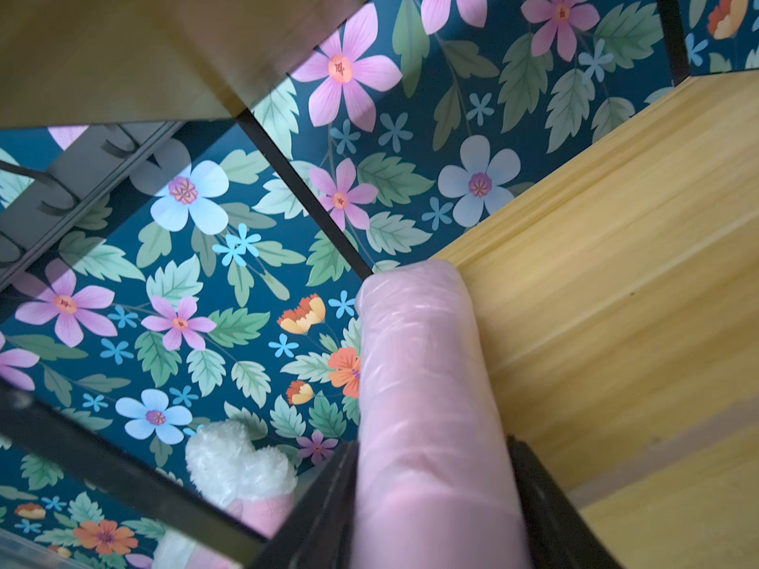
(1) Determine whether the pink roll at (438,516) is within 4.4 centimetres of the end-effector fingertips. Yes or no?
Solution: yes
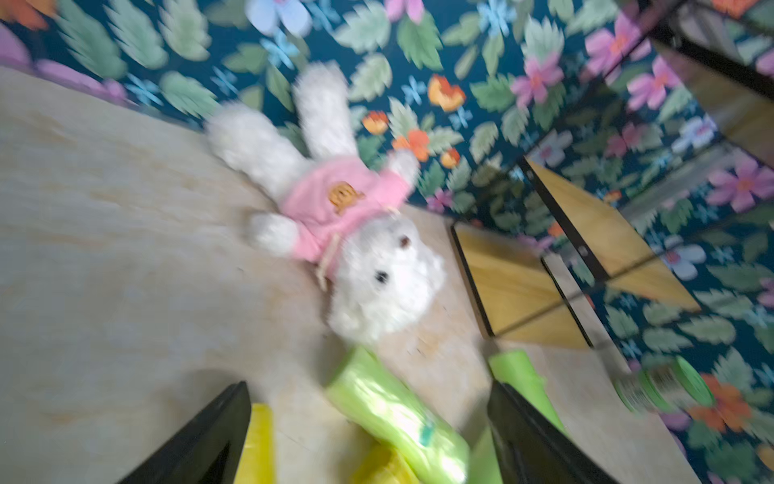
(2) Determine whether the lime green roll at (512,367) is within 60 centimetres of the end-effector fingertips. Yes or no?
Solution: yes
